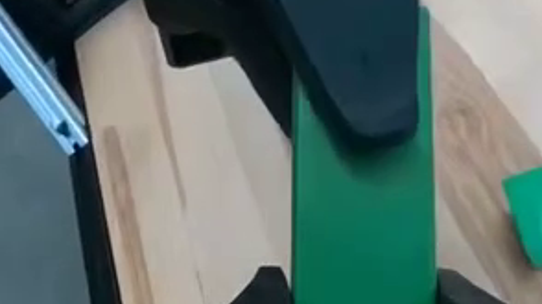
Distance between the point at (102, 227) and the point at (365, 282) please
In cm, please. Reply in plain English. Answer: The Euclidean distance from the point at (102, 227) to the point at (365, 282) measures 30.8 cm.
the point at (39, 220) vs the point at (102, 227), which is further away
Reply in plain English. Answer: Between the point at (39, 220) and the point at (102, 227), the greater distance from the camera belongs to the point at (39, 220).
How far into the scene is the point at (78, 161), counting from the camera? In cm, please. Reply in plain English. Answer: The distance between the lens and the point at (78, 161) is 41.9 cm.
